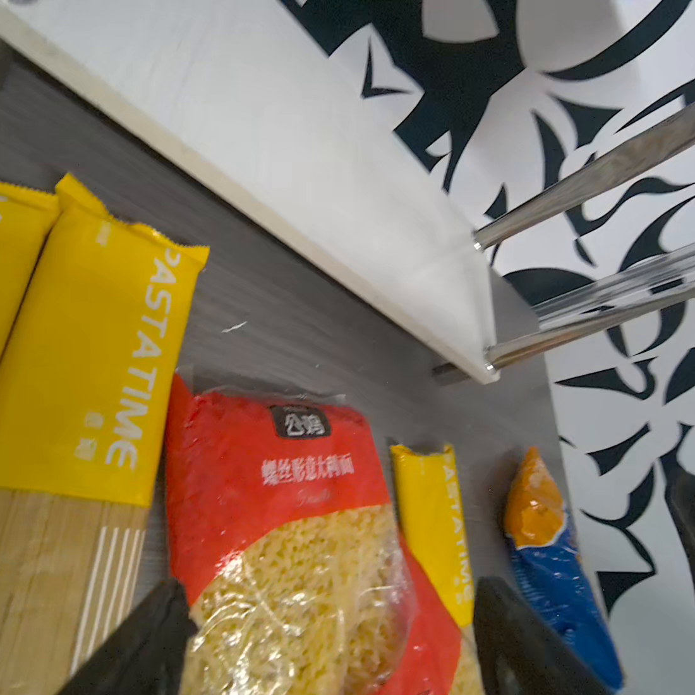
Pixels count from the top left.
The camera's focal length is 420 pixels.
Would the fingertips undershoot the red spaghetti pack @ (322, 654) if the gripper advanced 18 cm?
Nope
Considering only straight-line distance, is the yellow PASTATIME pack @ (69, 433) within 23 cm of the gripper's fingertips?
Yep
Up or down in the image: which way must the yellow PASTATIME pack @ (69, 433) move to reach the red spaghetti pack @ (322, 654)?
Down
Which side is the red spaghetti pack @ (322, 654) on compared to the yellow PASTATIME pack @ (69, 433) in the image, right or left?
Right
